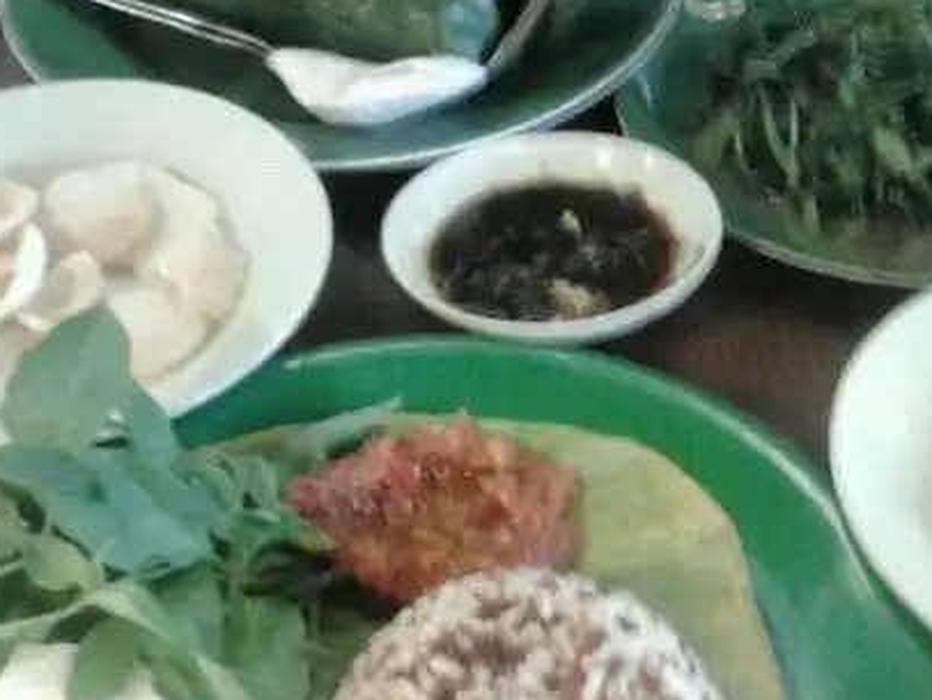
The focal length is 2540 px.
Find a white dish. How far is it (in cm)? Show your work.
Location: (568, 168)
Endpoints: (384, 228), (721, 221)
Apparent span = sqrt((721 - 384)^2 + (228 - 221)^2) = 337 px
Real span: about 10.3 cm
Depth = focal length * real span / apparent span = 2540 * 10.3 / 337 = 77.6 cm
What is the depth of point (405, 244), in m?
0.766
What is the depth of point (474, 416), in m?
0.724
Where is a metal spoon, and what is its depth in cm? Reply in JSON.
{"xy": [292, 67], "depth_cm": 81.9}
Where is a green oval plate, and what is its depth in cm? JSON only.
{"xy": [501, 109], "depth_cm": 81.3}
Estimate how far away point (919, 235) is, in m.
0.781
